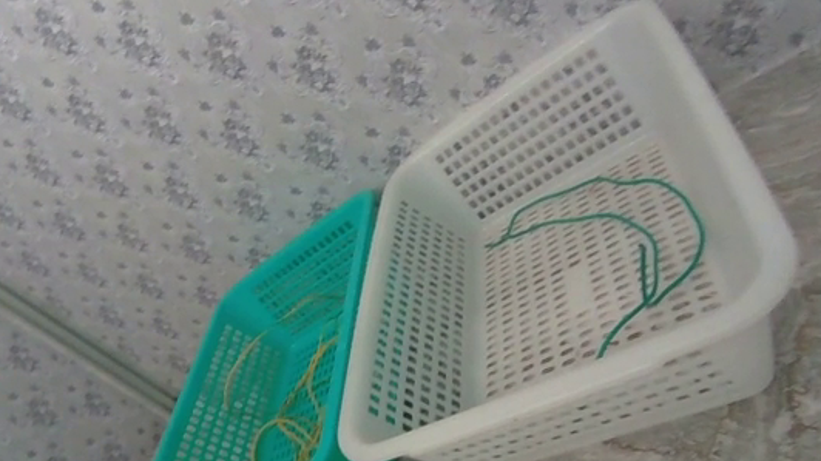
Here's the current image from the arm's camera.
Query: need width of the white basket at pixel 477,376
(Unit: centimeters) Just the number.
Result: 26.4
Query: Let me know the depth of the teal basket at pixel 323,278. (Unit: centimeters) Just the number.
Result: 69.7
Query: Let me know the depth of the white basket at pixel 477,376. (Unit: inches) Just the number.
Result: 18.8
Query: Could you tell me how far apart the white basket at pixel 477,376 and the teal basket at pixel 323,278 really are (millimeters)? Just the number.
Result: 269
